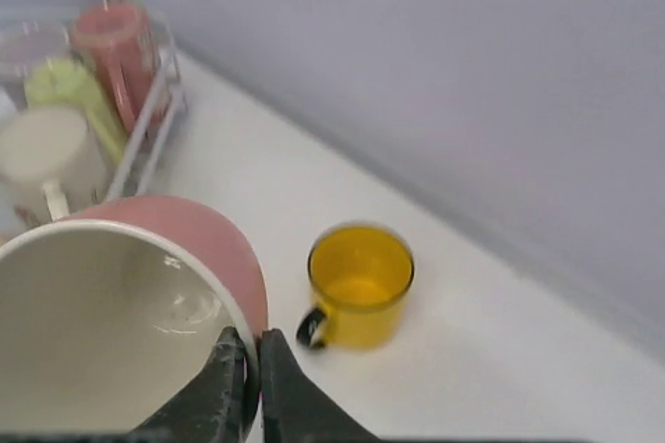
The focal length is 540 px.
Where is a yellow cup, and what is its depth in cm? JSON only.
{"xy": [358, 263], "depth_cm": 51.8}
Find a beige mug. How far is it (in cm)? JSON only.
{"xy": [42, 156], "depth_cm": 46.7}
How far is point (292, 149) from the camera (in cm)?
66.4
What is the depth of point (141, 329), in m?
0.208
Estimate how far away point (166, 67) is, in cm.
61.0
